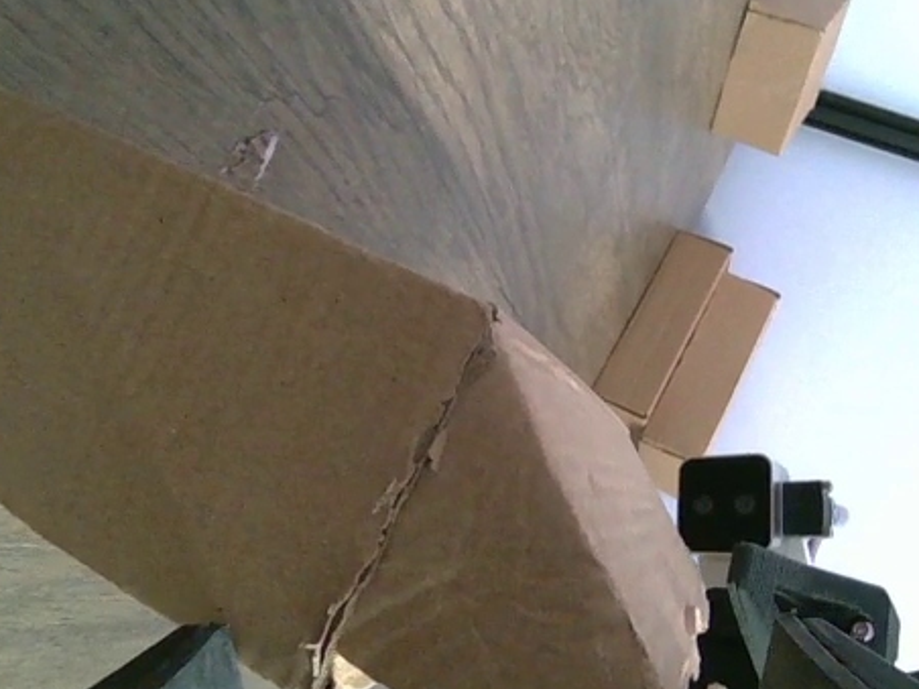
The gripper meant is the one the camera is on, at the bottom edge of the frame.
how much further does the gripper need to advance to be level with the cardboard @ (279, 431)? 9 mm
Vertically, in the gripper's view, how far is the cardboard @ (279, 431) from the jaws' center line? Up 27 mm
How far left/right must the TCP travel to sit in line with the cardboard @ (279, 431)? Left 26 mm
